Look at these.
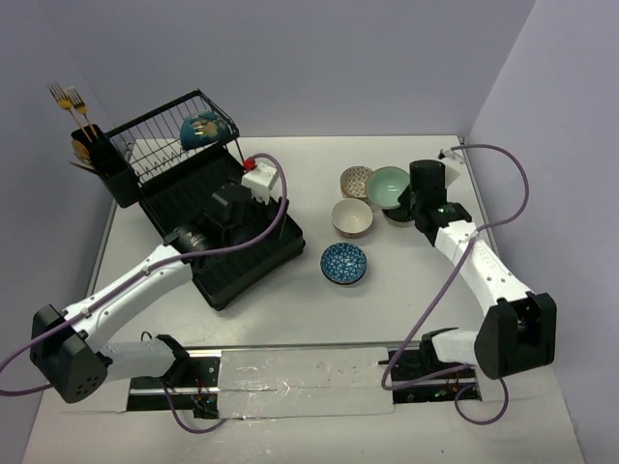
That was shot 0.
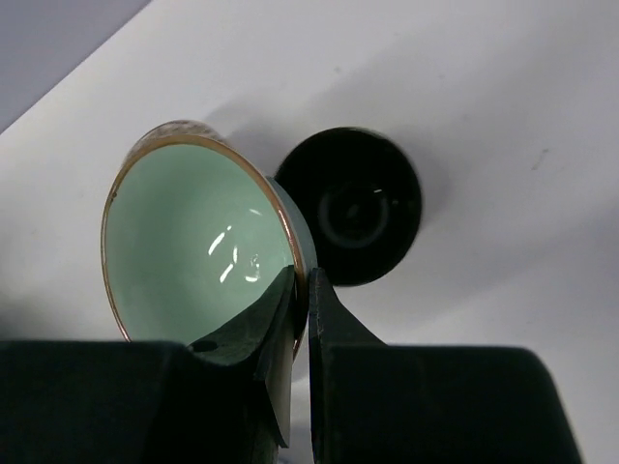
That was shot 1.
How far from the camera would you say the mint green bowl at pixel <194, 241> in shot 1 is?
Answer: 20.0 centimeters
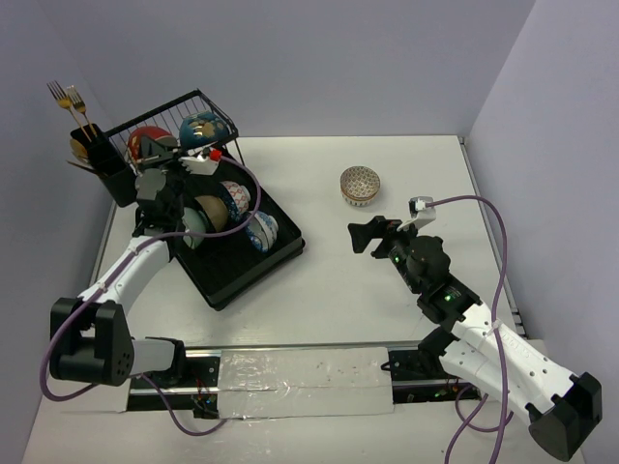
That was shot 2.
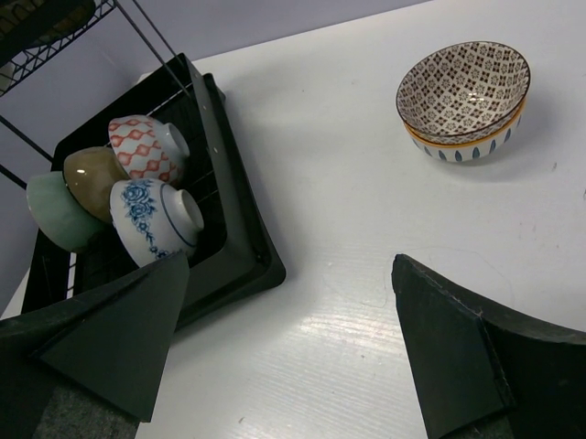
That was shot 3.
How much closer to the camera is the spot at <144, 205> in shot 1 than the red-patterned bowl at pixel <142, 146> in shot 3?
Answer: 23.2 centimeters
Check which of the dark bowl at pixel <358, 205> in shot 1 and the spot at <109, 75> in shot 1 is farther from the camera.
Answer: The spot at <109, 75> in shot 1
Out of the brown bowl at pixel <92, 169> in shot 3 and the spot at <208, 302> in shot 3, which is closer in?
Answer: The spot at <208, 302> in shot 3
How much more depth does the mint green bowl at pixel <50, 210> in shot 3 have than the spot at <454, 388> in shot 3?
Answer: 34.5 centimeters
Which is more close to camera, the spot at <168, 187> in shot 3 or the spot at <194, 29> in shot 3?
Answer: The spot at <168, 187> in shot 3
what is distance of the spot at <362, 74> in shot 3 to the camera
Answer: 50.7 centimeters
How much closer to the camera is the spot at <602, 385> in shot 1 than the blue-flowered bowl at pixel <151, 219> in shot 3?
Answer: 8.2 centimeters
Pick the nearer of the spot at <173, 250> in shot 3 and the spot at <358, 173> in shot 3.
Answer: The spot at <173, 250> in shot 3
